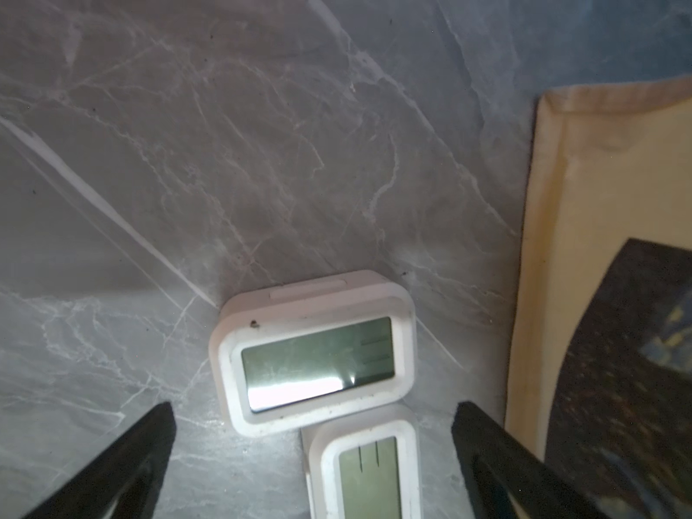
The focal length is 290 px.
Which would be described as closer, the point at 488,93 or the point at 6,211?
the point at 6,211

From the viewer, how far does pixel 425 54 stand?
148 mm

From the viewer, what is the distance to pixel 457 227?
166 millimetres

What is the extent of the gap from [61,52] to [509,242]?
9.07 inches

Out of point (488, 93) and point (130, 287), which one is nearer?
point (130, 287)

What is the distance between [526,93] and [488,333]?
0.416 ft

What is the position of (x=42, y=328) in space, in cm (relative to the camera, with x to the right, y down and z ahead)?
(-13.4, 2.9, 11.5)

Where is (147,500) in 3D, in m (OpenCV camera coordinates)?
(-0.055, 0.063, 0.076)

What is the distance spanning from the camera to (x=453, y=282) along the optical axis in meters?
0.17

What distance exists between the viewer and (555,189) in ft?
0.55

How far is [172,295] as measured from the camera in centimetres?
12.9

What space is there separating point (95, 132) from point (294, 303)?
0.11 metres

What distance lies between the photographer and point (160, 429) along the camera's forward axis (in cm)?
8.2

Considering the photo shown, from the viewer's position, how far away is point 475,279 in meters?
0.17

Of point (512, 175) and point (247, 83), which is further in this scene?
point (512, 175)

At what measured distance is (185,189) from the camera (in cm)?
12.4

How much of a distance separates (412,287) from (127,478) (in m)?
0.14
